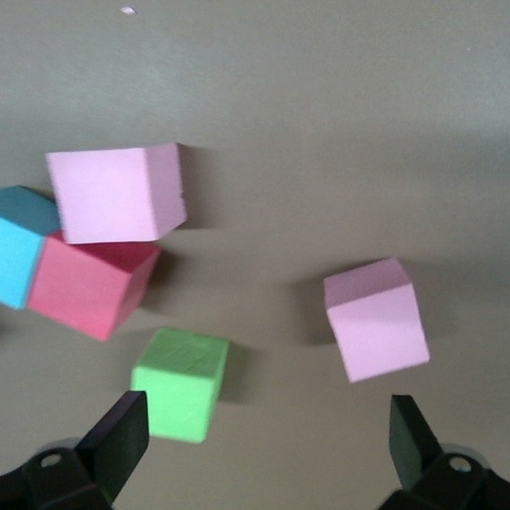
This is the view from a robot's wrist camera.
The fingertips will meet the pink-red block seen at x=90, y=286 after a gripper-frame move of 132 mm left, 33 mm up and 123 mm forward.
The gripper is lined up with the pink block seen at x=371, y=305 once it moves 61 mm right and 21 mm up.
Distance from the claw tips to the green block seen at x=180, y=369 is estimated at 166 mm.
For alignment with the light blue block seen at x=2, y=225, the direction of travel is left.
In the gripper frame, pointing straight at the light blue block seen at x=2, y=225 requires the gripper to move up.
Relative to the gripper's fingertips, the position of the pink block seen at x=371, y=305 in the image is higher.
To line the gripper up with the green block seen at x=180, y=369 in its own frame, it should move 77 mm left and 33 mm down.
